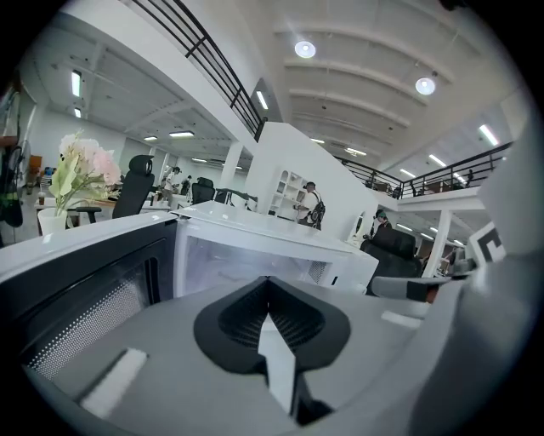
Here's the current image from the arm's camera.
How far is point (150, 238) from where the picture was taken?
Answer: approximately 0.11 metres
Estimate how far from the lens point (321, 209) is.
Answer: approximately 2.12 metres
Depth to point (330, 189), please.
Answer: approximately 2.62 metres
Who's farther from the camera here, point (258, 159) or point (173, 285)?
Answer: point (258, 159)
